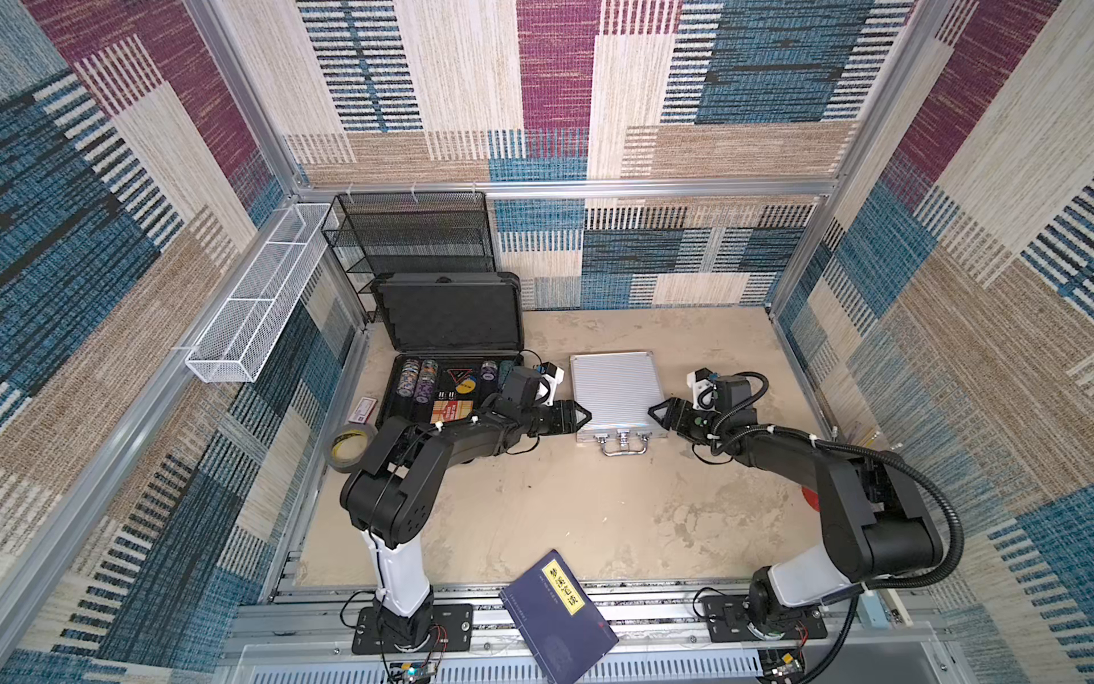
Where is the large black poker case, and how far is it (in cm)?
(453, 340), 106.9 cm
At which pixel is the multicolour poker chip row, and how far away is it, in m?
(417, 376), 1.052 m
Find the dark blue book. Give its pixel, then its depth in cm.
(556, 620), 75.6 cm
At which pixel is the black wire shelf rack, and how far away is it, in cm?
(369, 238), 107.6 cm
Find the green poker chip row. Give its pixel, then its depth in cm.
(506, 371), 105.4 cm
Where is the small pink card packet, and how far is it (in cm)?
(364, 407), 102.7 cm
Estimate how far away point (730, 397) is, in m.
0.76
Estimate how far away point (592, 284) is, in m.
1.21
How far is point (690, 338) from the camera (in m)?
1.18
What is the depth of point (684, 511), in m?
0.88
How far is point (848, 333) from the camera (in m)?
0.97
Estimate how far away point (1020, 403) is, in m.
0.61
